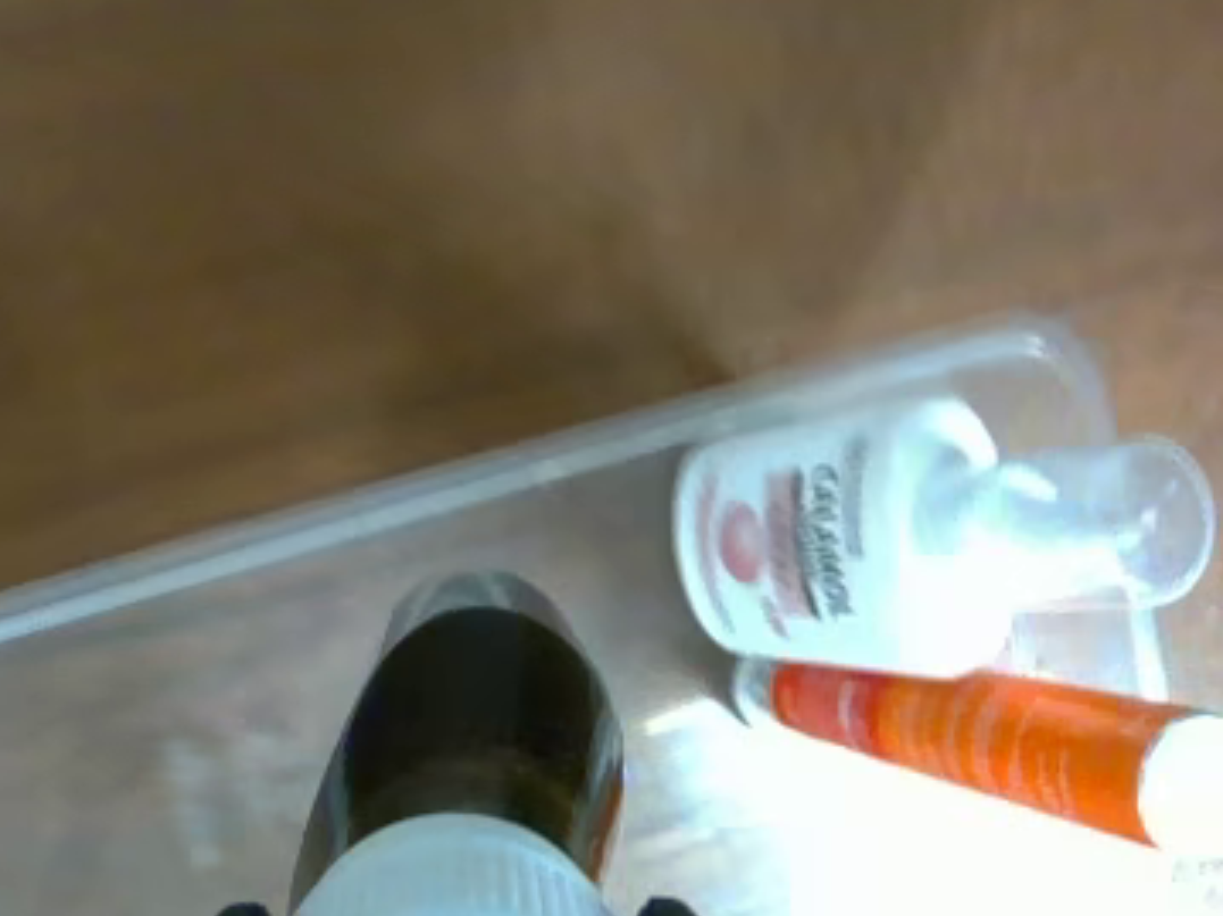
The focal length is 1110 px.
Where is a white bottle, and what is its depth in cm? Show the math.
Location: (877, 539)
Edge pixels: (943, 400), (943, 675)
Span in pixels = 675 − 400 = 275 px
Physical span ≈ 5.8 cm
Depth = focal length × physical span ÷ span in pixels = 1110 × 5.8 ÷ 275 = 23.4 cm
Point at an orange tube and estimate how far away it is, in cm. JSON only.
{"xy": [1132, 767], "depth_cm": 20.0}
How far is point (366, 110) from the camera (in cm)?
29.6
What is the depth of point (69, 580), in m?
0.280
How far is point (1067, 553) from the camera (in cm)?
19.9
